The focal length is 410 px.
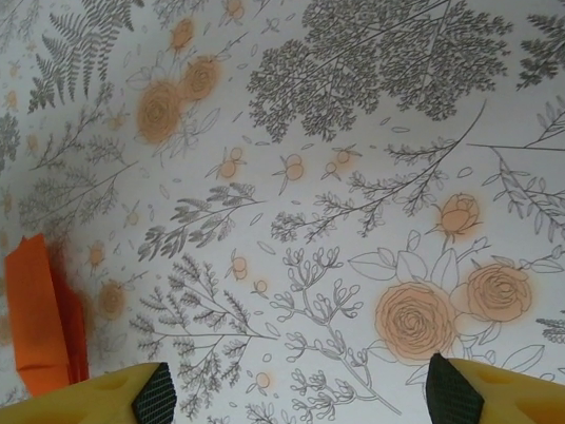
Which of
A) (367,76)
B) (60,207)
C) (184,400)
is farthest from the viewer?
(60,207)

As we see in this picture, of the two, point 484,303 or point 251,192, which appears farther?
point 251,192

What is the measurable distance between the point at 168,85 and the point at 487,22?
0.672ft

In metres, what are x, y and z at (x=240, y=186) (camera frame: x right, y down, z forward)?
(-0.026, -0.016, 0.257)

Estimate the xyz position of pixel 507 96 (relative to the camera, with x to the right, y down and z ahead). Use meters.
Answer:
(0.104, -0.053, 0.186)

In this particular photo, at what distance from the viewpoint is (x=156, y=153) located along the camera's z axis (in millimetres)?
295

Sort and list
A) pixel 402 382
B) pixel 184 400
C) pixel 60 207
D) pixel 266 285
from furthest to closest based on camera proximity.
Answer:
pixel 60 207, pixel 184 400, pixel 266 285, pixel 402 382

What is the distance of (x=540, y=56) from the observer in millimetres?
181

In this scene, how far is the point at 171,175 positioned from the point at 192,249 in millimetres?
54

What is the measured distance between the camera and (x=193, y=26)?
286 mm

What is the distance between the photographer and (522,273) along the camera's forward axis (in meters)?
0.178

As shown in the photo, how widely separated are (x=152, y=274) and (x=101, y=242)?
0.193ft

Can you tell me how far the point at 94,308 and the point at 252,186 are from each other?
0.168m

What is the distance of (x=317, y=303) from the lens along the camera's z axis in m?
0.226

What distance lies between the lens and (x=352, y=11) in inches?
8.97

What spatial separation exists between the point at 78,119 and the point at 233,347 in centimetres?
22.8

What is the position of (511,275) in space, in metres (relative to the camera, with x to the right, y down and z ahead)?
(0.103, 0.029, 0.180)

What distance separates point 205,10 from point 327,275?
196mm

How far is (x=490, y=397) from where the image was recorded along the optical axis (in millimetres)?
68

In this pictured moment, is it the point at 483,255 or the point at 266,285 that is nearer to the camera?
the point at 483,255

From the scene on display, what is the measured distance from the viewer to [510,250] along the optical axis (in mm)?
181

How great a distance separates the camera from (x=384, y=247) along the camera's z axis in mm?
210
